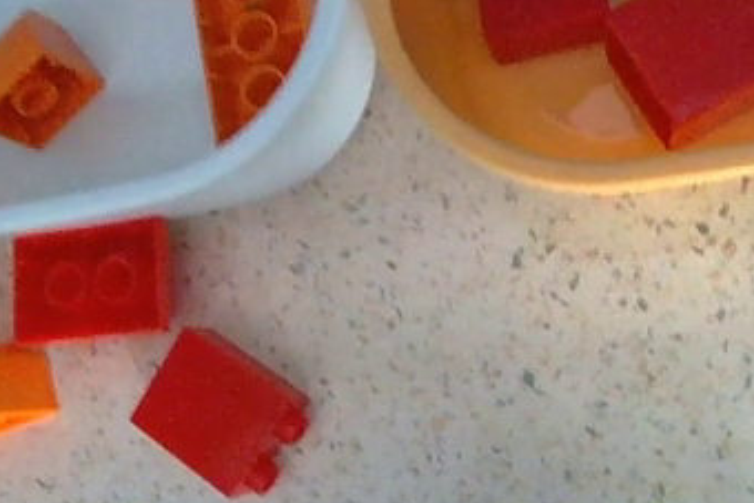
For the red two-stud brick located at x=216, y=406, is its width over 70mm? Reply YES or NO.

NO

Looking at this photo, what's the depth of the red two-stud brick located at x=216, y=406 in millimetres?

235

